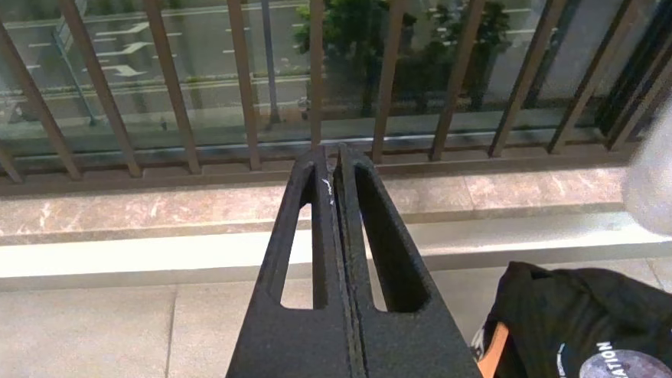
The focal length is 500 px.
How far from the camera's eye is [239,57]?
808mm

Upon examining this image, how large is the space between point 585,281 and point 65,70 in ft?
3.073

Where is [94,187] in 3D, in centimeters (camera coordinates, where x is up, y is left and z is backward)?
(0.4, 49.6, -97.9)

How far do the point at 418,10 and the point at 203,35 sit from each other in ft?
1.125

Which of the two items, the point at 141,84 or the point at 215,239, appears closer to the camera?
the point at 141,84

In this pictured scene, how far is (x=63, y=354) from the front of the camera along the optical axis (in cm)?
108.3

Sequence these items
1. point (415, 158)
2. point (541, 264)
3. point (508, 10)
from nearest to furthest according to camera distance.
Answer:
point (508, 10)
point (415, 158)
point (541, 264)

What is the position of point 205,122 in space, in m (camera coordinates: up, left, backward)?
(0.128, 0.251, -0.935)

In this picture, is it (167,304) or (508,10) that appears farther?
(167,304)

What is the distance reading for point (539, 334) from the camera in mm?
820

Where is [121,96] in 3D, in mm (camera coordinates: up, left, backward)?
(165, 385, -858)

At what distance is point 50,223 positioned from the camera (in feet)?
3.184

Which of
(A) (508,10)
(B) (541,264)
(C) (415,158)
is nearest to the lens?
(A) (508,10)

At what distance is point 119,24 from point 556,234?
101.9 centimetres

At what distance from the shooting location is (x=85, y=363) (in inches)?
42.31

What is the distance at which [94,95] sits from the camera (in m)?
0.846

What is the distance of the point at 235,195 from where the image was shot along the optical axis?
102.8cm

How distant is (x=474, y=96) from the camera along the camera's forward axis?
965 millimetres

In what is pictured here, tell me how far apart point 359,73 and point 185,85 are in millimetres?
307

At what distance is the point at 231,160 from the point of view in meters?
1.012

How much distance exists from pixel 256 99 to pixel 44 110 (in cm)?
37.8

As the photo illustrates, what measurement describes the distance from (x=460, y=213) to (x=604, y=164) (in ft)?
1.081
